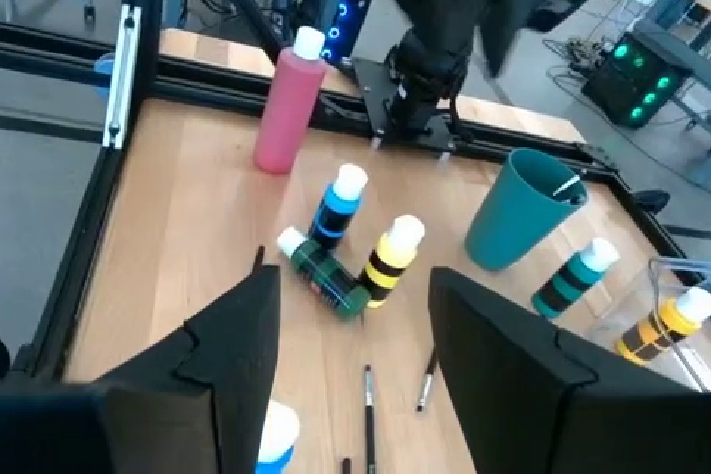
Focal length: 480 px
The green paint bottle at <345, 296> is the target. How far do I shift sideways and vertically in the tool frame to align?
Right by 0.015 metres / down by 0.166 metres.

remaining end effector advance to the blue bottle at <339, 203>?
Roughly 0.312 metres.

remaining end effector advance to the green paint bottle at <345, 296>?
Roughly 0.269 metres.

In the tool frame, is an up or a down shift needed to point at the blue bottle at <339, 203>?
Down.

